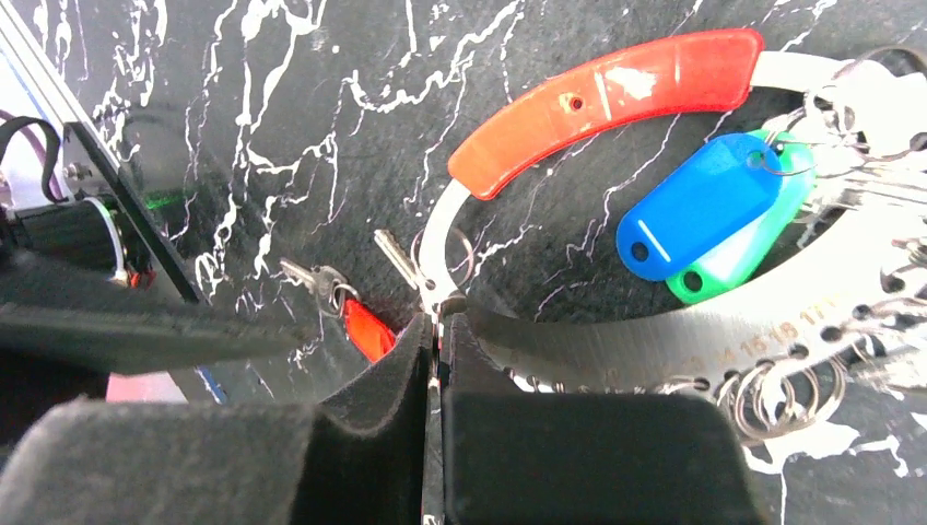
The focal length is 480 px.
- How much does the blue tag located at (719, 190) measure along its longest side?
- Around 45 mm, longest side.
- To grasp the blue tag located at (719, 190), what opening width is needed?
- Somewhere near 21 mm.
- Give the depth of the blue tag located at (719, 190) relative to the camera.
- Maybe 114 mm.
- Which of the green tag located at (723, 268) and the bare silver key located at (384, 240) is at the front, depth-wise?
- Going with the green tag.
